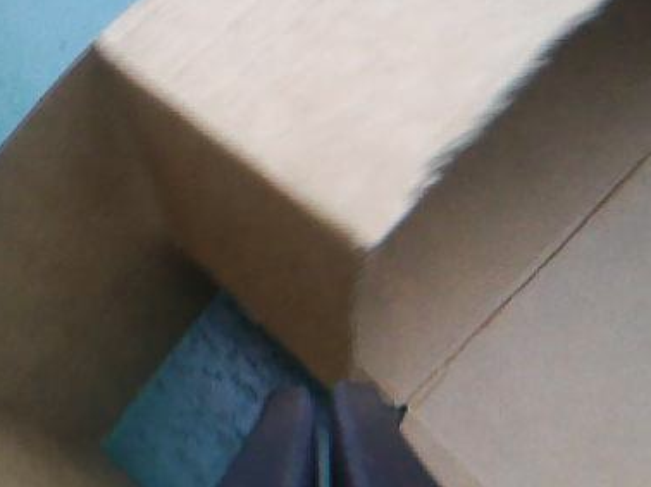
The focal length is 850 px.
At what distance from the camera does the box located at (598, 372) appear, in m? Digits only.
0.373
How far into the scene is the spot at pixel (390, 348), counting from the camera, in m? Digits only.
0.375
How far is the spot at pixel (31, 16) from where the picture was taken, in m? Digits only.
0.422
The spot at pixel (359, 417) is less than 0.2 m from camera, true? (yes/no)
yes
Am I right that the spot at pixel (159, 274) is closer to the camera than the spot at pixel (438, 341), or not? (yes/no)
yes
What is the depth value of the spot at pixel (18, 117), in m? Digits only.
0.407
